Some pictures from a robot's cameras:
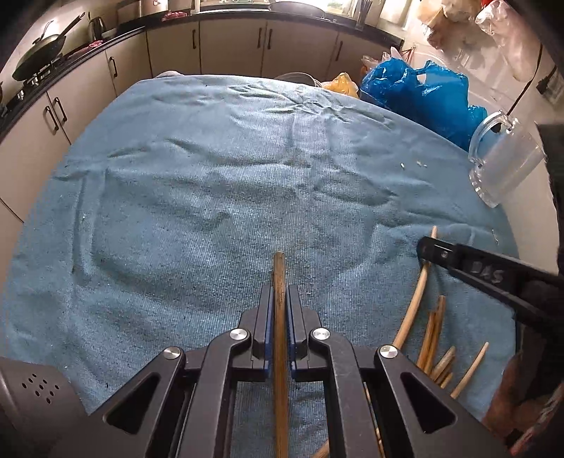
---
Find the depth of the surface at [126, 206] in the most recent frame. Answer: 13.9 centimeters
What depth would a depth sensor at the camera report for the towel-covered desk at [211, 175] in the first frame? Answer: 16.3 centimeters
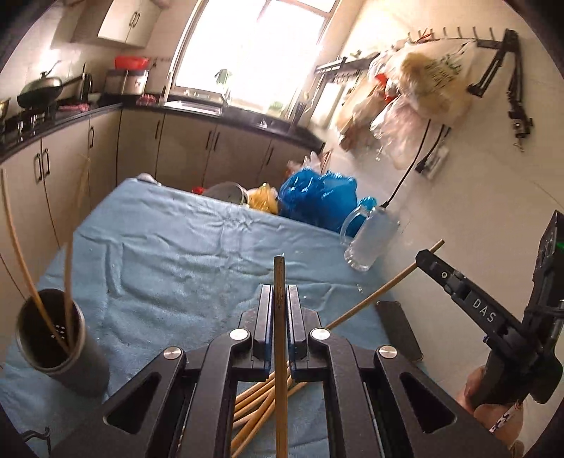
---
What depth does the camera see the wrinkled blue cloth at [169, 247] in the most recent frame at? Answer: 34.4 centimeters
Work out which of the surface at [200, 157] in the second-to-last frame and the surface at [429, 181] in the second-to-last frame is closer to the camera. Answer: The surface at [200, 157] in the second-to-last frame
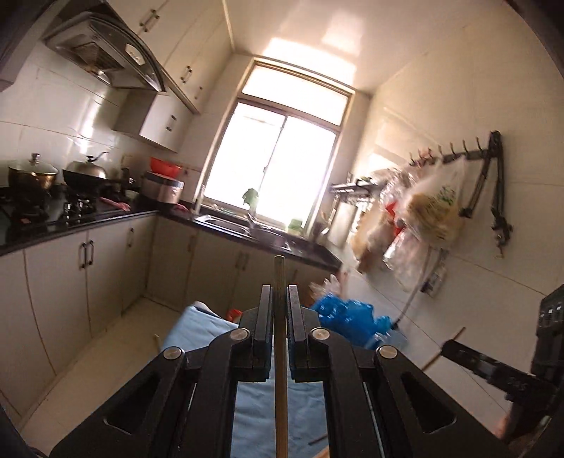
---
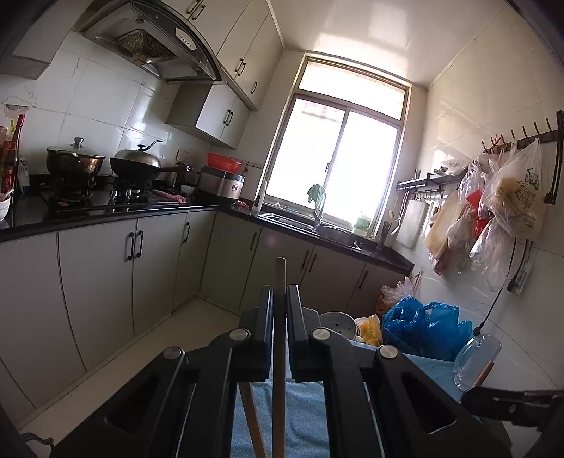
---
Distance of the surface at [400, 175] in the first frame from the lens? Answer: 20.2 centimeters
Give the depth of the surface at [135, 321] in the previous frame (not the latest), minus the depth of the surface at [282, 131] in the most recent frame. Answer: -73.3 centimeters
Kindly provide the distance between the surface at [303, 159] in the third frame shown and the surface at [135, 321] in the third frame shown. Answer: 205.9 centimeters
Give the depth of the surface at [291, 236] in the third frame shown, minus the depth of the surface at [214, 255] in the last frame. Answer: 50.9 centimeters
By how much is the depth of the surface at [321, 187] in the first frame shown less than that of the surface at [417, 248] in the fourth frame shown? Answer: 111.6 centimeters
